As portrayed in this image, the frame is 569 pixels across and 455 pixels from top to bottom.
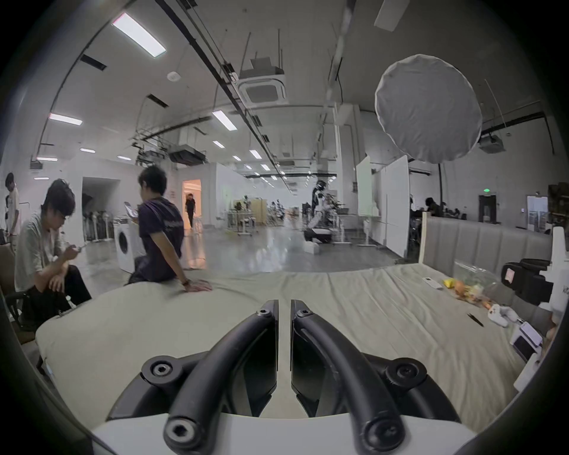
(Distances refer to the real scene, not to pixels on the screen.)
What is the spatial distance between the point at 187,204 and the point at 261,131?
15.448 ft

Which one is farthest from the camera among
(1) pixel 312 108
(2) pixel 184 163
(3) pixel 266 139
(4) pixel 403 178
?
(3) pixel 266 139

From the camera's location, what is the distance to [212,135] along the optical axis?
6483mm

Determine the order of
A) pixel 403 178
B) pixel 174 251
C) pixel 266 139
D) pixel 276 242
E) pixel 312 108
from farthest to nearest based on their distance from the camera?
pixel 266 139 > pixel 312 108 > pixel 276 242 > pixel 403 178 > pixel 174 251

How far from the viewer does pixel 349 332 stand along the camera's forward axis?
46.1cm

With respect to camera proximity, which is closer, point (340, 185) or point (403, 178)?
point (403, 178)

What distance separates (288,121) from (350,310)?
743.3 cm

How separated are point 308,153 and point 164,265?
7.80 meters

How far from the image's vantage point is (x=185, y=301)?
0.65 meters

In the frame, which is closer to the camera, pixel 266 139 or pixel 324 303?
pixel 324 303

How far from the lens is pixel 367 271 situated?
96.5cm

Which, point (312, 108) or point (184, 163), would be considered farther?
point (184, 163)

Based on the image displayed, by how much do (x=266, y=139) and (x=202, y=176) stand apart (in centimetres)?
341.6

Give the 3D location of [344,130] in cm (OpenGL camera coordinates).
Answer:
(226.3, 368.1, -541.7)

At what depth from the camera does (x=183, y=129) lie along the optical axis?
5.61 m

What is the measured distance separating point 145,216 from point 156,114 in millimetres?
7235

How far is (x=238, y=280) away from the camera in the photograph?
914 millimetres

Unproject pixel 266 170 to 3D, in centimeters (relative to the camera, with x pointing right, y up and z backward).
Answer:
(-82.5, 266.9, -752.4)

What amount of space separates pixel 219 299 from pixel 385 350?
688 millimetres

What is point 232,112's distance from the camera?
3913 millimetres

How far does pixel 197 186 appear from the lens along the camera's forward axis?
21.862 ft

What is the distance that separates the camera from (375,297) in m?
0.66

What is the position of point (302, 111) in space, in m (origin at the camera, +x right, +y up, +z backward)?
(0.717, 4.631, -5.646)
